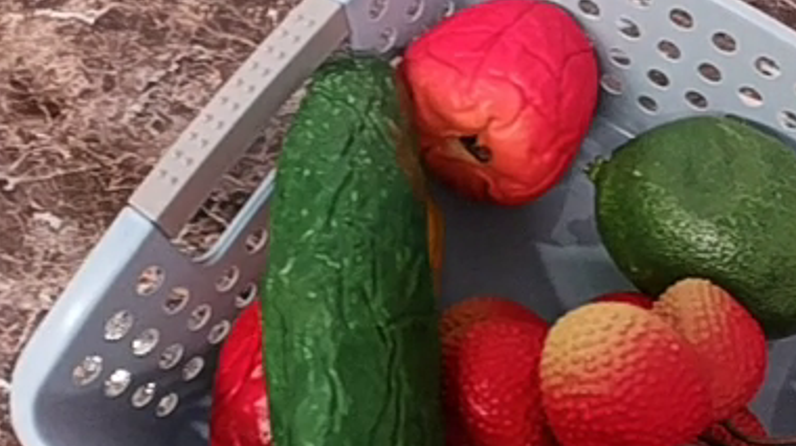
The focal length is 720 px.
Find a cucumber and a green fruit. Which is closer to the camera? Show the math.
Cucumber: at (348, 290), depth ≈ 15.6 cm
Green fruit: at (702, 199), depth ≈ 19.5 cm
Compare the depths: 15.6 < 19.5
Answer: cucumber
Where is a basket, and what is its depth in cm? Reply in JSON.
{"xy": [109, 388], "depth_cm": 17.7}
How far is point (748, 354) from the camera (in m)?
0.172
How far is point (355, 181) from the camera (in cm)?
16.8
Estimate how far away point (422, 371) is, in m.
0.162
